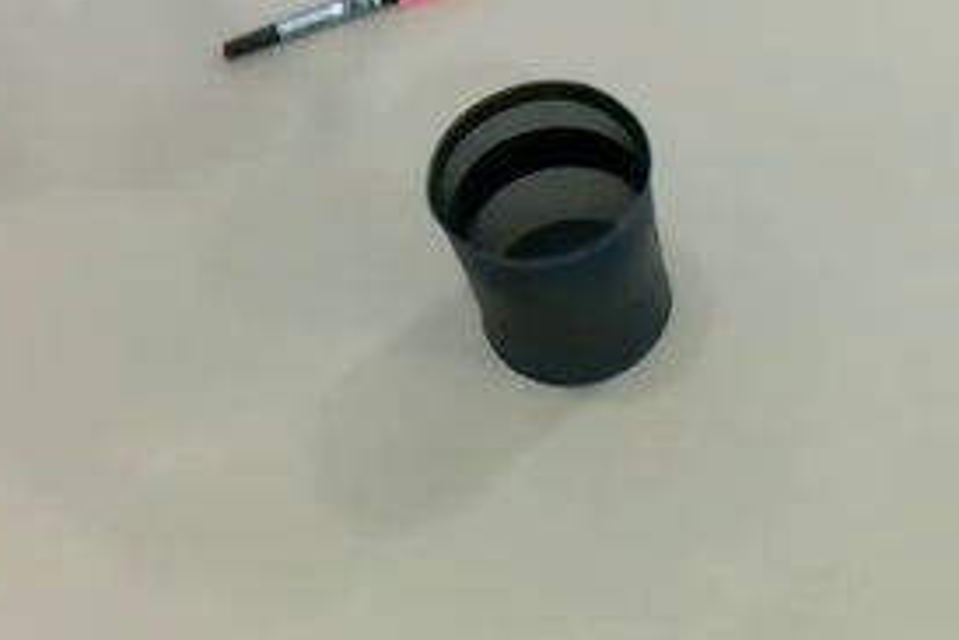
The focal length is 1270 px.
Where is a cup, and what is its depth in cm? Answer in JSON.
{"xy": [540, 180], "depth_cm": 51.3}
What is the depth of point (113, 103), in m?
0.633
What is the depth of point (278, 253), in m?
0.575
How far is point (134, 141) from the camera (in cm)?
61.9
